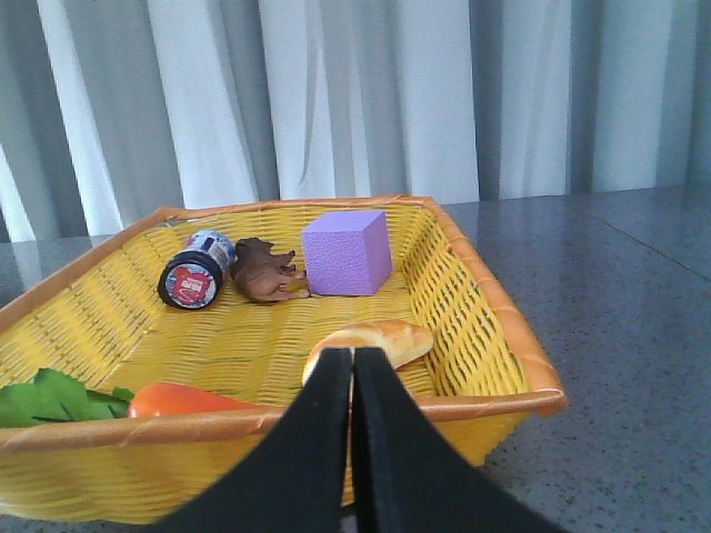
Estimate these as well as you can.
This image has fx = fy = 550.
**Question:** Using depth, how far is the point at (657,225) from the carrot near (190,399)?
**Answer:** 56 centimeters

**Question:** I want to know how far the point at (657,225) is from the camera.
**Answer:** 62 centimeters

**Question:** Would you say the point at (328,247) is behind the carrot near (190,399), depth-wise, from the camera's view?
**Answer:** Yes

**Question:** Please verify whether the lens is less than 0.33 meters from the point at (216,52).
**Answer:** No

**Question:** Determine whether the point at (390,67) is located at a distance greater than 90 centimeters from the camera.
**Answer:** No

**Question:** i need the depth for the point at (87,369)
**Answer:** 36 centimeters

